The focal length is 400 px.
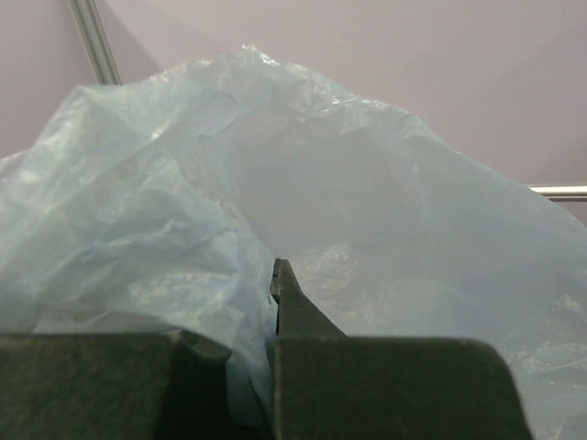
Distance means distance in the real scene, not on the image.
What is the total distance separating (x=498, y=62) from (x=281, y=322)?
0.60 metres

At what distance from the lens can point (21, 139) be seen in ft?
2.15

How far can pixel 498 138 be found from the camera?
1.960 feet

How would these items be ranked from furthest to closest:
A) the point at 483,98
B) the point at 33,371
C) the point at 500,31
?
1. the point at 483,98
2. the point at 500,31
3. the point at 33,371

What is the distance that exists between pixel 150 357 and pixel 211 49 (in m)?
0.75

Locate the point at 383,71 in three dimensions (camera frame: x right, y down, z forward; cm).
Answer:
(14.1, -23.1, 61.3)

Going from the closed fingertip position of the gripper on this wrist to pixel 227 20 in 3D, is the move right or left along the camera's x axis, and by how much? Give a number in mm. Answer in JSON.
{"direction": "left", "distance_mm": 103}

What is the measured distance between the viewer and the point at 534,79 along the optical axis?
1.792 feet

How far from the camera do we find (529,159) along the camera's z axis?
0.59 metres

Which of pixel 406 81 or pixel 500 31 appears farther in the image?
pixel 406 81

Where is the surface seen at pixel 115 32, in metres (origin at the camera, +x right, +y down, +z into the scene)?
(-0.345, -0.363, 0.752)

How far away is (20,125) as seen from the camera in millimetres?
653

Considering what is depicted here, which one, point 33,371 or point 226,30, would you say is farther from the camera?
point 226,30

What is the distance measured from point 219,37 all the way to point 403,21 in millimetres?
309

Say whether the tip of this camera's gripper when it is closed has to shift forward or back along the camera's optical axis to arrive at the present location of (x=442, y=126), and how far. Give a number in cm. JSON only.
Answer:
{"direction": "forward", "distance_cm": 47.0}

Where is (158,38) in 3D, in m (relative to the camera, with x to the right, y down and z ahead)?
(-0.251, -0.338, 0.724)

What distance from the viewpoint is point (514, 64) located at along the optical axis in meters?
0.55

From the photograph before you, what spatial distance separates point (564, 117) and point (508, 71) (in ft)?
0.34

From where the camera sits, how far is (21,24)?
649 millimetres

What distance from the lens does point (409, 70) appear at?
59.8 cm

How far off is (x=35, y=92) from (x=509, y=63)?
29.95 inches

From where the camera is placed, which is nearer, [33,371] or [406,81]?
[33,371]

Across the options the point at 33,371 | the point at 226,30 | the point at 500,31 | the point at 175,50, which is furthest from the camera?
the point at 175,50

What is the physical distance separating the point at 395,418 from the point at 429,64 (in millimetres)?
638

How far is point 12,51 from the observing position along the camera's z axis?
63.7 centimetres

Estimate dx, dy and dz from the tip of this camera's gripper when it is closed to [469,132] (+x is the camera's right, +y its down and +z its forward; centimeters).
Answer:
(27.9, -15.4, 46.0)

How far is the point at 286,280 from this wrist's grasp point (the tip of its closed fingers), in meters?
0.03
